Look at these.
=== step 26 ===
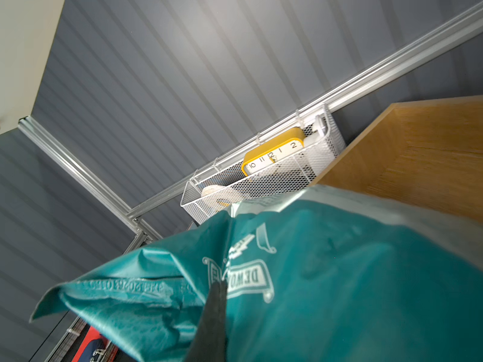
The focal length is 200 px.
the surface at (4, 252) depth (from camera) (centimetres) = 53.7
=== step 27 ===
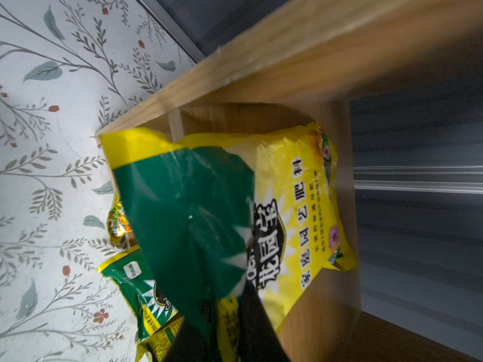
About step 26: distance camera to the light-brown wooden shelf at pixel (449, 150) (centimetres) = 31.6
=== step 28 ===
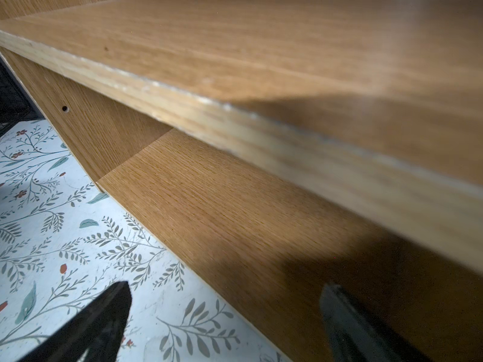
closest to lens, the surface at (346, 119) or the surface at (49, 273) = surface at (346, 119)
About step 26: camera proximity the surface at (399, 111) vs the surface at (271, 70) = surface at (399, 111)
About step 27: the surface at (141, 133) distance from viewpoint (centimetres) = 6.4
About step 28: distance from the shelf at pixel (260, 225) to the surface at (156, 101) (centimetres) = 15.6
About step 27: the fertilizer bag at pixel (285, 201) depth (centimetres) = 11.6
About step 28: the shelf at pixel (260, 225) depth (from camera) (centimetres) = 20.0
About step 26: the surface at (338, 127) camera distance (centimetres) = 43.7
